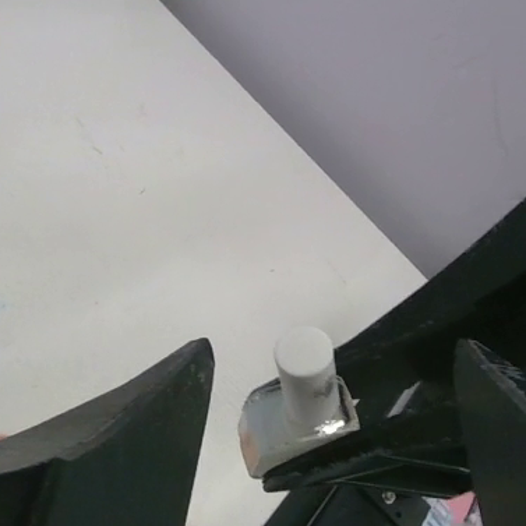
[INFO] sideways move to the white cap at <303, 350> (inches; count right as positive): -0.3
